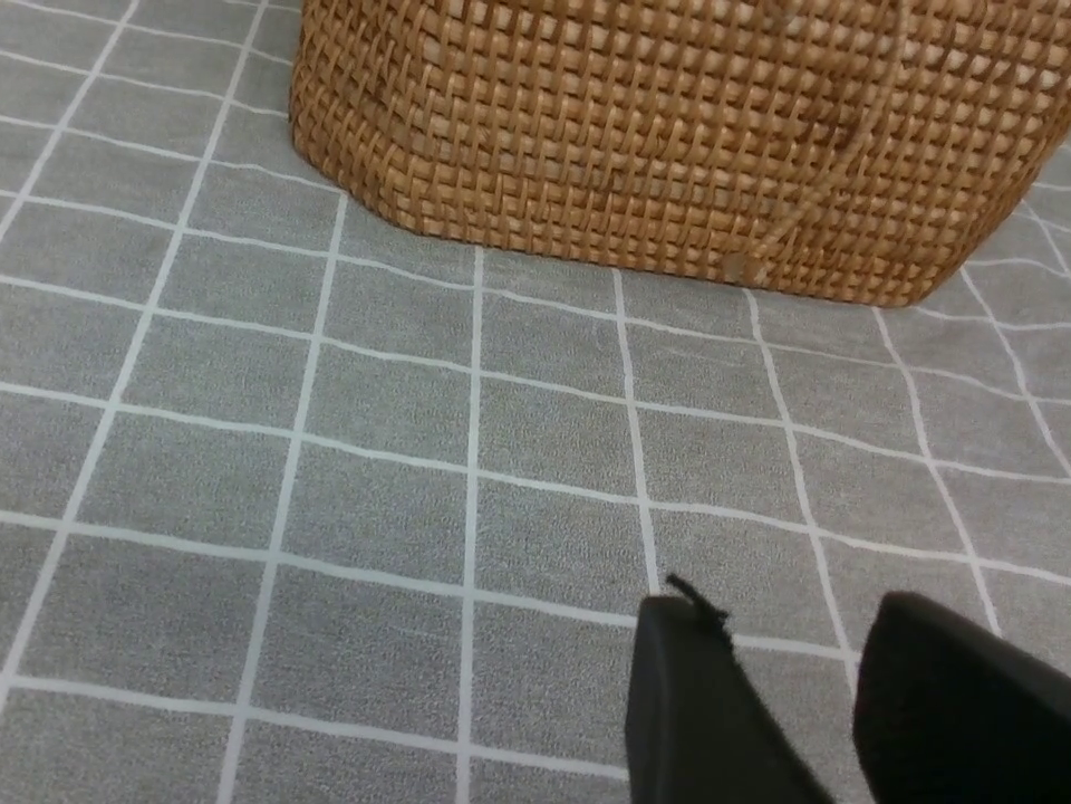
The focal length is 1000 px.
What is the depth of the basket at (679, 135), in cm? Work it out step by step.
True span ≈ 24.3 cm
Edge pixels: (299, 154), (1052, 154)
Span in the image = 1052 − 299 = 753 px
Depth = focal length × true span ÷ span in the image = 1000 × 24.3 ÷ 753 = 32.3 cm
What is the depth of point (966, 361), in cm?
34.8
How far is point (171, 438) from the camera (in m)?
0.254
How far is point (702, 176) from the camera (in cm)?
31.8
